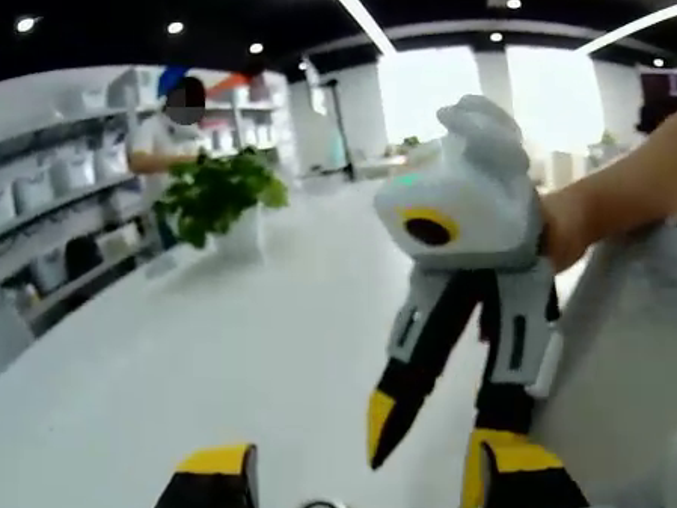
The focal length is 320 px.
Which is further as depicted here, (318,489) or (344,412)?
(344,412)

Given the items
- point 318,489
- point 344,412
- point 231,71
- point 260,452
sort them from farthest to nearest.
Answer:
point 231,71, point 344,412, point 260,452, point 318,489

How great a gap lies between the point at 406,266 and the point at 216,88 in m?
3.802

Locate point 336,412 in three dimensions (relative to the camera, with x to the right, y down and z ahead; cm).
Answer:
(-0.3, 14.8, 27.5)

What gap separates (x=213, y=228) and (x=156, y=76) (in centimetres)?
301.0

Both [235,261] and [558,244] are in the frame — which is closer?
[558,244]

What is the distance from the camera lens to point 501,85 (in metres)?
3.963

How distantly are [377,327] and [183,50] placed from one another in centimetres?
386.6

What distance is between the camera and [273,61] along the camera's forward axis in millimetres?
4199

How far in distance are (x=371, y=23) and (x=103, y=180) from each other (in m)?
3.270

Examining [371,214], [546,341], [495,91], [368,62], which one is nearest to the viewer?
[546,341]

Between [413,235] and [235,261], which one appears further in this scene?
[235,261]

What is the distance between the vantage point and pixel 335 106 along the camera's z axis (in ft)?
6.742

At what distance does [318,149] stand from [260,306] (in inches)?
185.13

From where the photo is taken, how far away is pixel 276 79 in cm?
434.9

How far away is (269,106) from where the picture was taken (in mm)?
3834

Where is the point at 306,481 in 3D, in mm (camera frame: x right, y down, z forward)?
(-28, 177, 205)

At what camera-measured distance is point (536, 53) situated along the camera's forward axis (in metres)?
3.509

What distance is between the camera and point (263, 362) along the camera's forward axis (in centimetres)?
37.5

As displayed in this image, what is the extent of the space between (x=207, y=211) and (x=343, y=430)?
63.9 cm

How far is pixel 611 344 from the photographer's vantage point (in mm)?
179

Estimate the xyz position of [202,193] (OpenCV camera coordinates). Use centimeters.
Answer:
(-32.8, -15.3, 72.1)

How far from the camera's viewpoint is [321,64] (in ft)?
15.907
